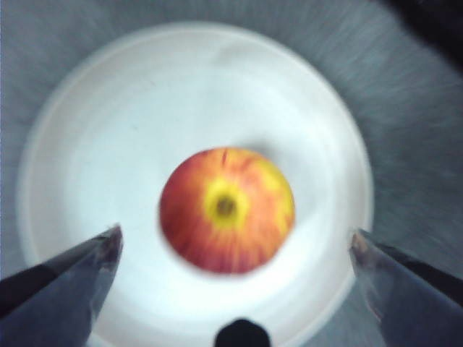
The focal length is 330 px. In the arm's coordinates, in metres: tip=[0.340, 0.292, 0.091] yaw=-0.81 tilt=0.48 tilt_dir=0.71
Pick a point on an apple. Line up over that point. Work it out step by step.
Apple: at (226, 210)
Going straight down, the gripper lands at: (236, 233)
Error right in the image ≈ -0.005 m
Error up in the image ≈ 0.011 m
Image right, in the arm's axes = (cos(yaw), sin(yaw)) = (cos(-0.81), sin(-0.81)) = (0.689, -0.724)
Image up, in the arm's axes = (-sin(yaw), cos(yaw)) = (0.724, 0.689)
Move = error right × image right + error up × image up = -0.005 × (0.689, -0.724) + 0.011 × (0.724, 0.689) = (0.005, 0.011) m
New position = tip + move = (0.340, 0.292) + (0.005, 0.011) = (0.345, 0.303) m
Distance to move = √(0.005² + 0.011²) = 0.012 m
Lined up before moving (within 0.02 m)? 0.012 < 0.02, so yes
